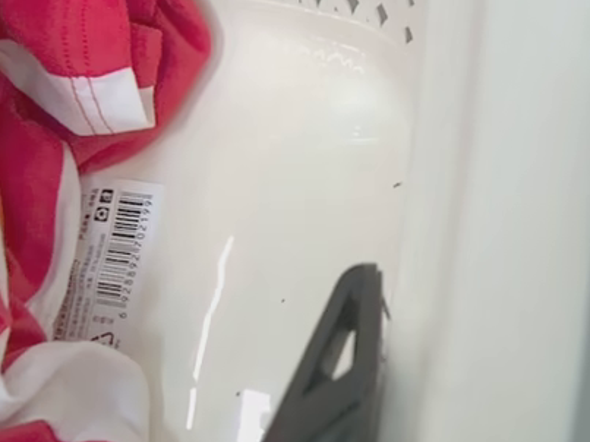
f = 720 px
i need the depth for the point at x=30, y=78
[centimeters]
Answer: 19.9
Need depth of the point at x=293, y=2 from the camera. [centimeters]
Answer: 20.0
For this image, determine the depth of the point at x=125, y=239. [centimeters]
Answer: 21.2
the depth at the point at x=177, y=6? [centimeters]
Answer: 19.9
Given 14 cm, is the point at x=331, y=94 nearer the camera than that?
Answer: Nope.
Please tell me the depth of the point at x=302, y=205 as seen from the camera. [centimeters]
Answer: 20.6
